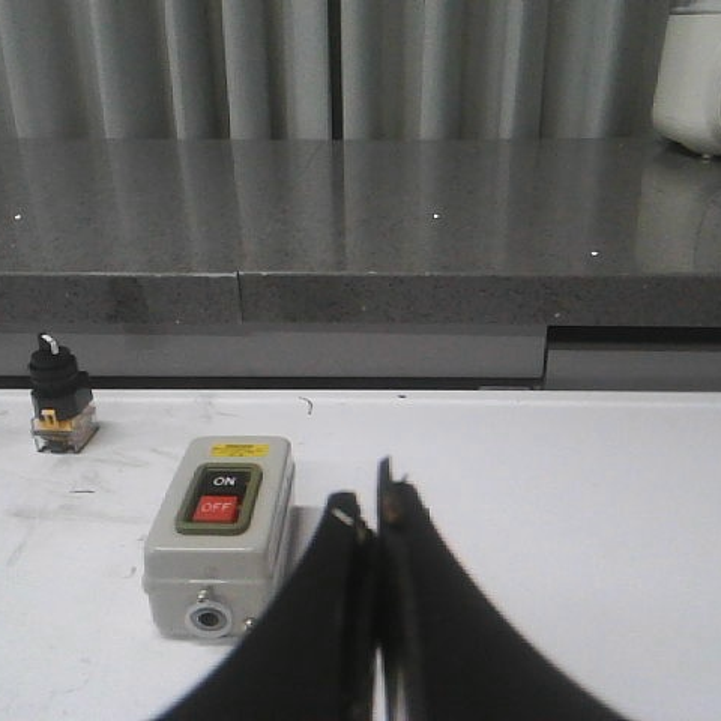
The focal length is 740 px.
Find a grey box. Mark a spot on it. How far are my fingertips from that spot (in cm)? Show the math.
Where the fingertips would meet: at (379, 546), depth ≈ 11.7 cm
Grey box: at (218, 532), depth ≈ 32.8 cm
Forward = object depth − fingertip depth = 32.8 − 11.7 = 21.1 cm
Right of the fingertips ≈ -6.6 cm
Down from the fingertips ≈ 5.2 cm
Distance = √(forward² + right² + down²) = √(21.1² + (-6.6)² + 5.2²) = 22.7 cm
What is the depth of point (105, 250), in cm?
57.5
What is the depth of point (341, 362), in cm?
56.5
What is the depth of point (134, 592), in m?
0.37
